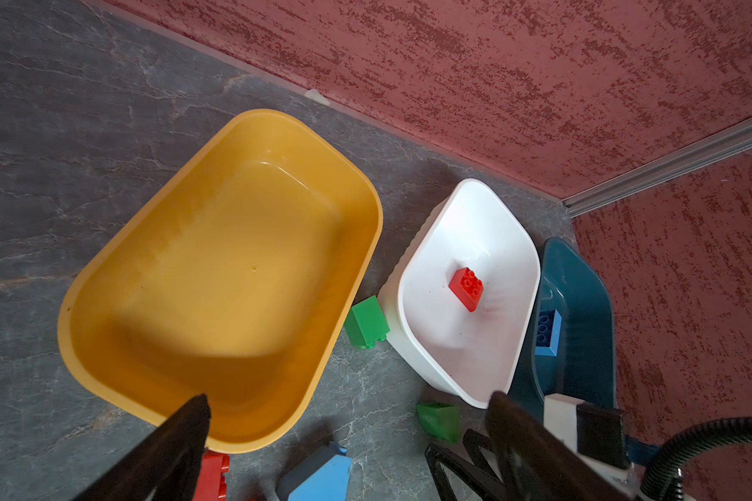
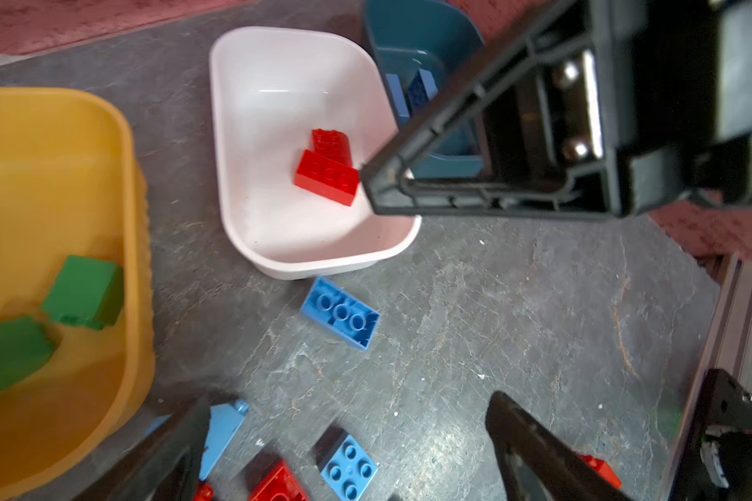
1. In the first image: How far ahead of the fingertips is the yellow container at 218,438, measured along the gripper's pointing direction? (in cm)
5 centimetres.
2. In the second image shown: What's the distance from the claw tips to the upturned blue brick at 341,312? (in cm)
15 centimetres.
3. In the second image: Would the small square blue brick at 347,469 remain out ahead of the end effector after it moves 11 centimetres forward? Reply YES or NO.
NO.
